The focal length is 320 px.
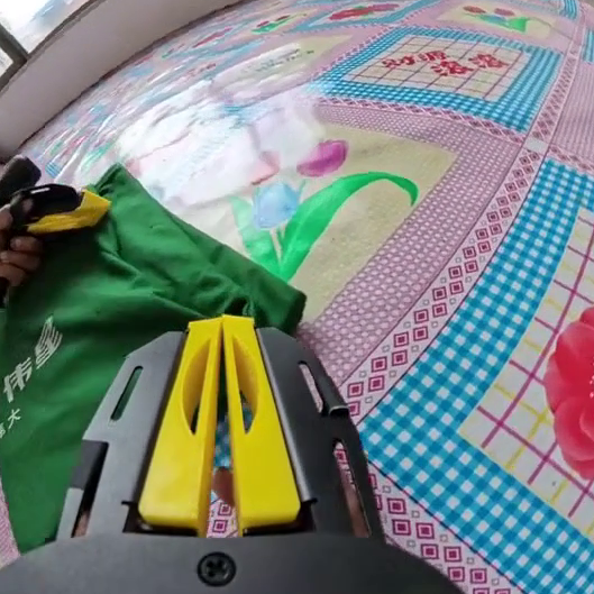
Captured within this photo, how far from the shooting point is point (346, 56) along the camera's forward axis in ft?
1.347

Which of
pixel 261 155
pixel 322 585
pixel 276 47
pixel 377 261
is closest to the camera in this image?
pixel 322 585

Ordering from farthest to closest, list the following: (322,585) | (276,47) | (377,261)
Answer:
(276,47) → (377,261) → (322,585)

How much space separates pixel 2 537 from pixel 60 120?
2106 mm

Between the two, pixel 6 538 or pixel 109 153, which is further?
pixel 109 153

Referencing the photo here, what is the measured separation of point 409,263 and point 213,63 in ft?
2.486

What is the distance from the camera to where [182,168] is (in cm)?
38.3

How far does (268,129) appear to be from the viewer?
0.354 meters

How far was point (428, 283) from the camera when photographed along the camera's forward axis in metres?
0.194

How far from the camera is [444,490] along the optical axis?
5.23 inches

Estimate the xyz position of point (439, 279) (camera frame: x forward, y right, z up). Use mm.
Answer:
(194, 91, 13)

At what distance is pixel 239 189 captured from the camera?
31.0 cm

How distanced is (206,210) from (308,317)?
0.176 metres

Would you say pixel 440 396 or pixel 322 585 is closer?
pixel 322 585

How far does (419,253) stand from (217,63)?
73.5cm

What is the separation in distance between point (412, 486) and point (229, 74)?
69.9 cm

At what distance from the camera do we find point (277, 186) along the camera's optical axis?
0.952 ft

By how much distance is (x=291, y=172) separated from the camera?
0.295 m

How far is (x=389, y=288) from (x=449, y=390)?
0.237 ft

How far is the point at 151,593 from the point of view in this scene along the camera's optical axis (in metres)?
0.032

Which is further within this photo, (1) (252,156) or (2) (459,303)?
(1) (252,156)

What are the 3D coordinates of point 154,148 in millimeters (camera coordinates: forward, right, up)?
(465, -226, 256)

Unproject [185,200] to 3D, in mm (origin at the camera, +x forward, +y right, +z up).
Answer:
(336, -122, 112)
